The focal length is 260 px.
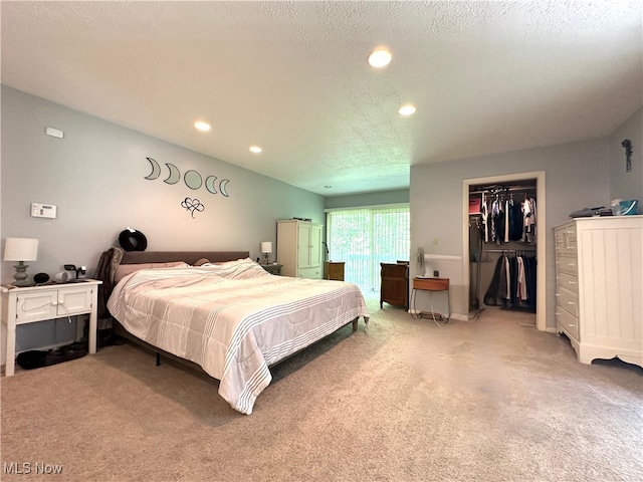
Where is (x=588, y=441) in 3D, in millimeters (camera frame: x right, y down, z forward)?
(1532, 1151, 1480)

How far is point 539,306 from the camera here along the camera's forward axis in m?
3.58

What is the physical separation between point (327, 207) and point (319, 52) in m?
5.49

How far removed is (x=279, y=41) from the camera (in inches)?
70.6

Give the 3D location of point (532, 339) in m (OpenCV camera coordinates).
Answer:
(2.57, 1.20, 3.14)

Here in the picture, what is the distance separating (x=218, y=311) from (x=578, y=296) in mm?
3414

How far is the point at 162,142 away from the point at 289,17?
112 inches

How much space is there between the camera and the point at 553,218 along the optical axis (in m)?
3.51

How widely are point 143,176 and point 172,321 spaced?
7.47ft

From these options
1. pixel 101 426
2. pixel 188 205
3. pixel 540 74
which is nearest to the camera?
pixel 101 426

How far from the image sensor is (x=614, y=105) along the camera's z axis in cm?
254

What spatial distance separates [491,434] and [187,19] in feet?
10.4

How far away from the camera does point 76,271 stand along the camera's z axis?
2.79 meters

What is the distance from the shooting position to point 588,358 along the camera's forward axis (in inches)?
97.3

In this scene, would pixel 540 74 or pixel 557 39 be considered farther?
pixel 540 74

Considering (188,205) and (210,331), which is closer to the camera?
(210,331)

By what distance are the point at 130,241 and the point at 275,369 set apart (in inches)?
95.3

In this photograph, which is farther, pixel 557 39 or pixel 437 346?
pixel 437 346

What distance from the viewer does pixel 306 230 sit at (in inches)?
225

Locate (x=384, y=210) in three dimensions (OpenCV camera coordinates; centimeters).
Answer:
(163, -79, 668)

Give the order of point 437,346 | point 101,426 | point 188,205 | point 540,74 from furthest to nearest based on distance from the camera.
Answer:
1. point 188,205
2. point 437,346
3. point 540,74
4. point 101,426

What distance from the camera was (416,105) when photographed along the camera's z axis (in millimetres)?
2590

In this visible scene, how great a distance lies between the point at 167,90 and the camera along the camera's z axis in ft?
7.89
